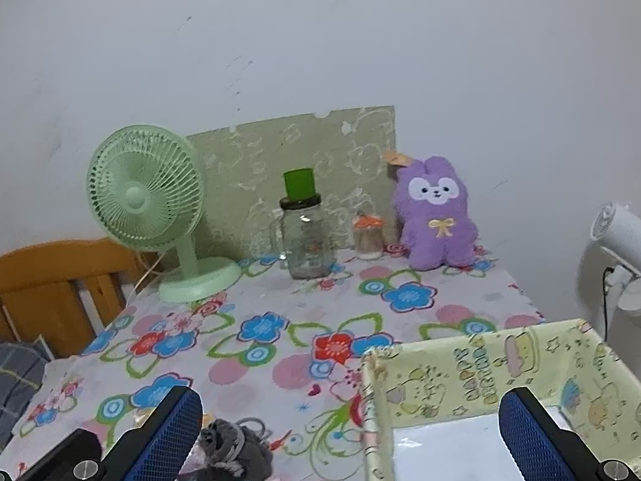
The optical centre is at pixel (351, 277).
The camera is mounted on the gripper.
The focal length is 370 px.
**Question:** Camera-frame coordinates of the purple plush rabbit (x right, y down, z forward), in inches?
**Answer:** (5.7, -6.3, 24.9)

